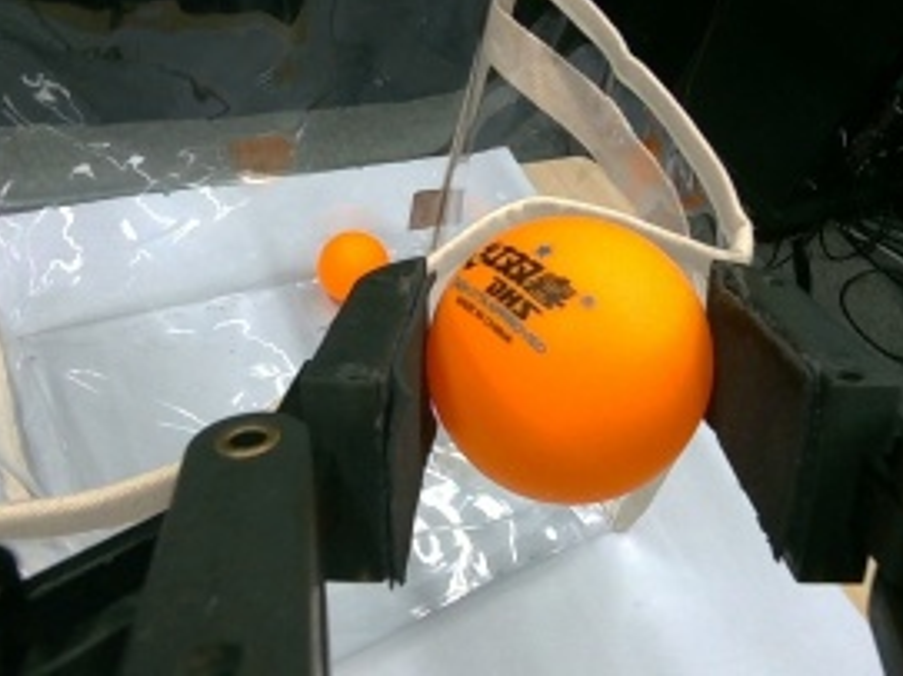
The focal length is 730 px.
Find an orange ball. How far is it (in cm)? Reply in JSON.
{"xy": [354, 251], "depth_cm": 39.6}
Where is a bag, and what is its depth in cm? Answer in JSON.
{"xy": [138, 94], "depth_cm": 30.3}
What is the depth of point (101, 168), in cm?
33.1
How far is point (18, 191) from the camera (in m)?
0.308
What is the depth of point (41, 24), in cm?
24.5
